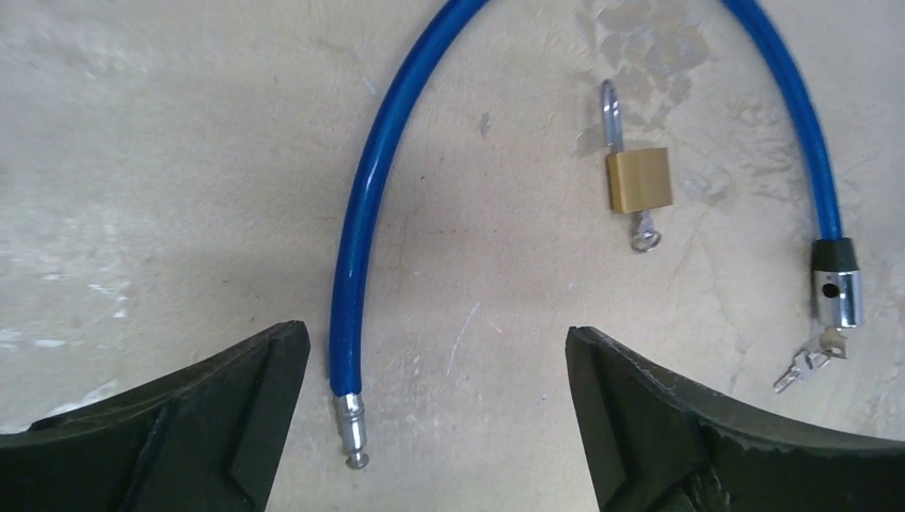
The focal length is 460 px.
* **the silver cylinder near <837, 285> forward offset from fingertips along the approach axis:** 4 in
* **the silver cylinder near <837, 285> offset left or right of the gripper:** Right 10 in
